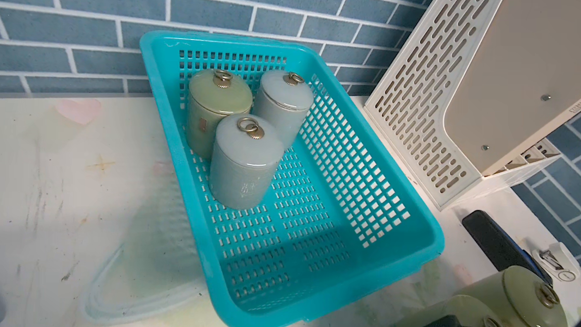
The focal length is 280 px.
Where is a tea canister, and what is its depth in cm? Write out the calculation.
Position in the image: (248, 146)
Opposite edges: (239, 208), (254, 115)
Size in pixels = sqrt((254 - 239)^2 + (208 - 115)^2) = 94 px
Actual size: about 11.2 cm
Depth = focal length * actual size / size in pixels = 280 * 11.2 / 94 = 33.4 cm
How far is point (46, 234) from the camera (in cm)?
28.8
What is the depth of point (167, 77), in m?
0.376
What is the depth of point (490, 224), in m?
0.469
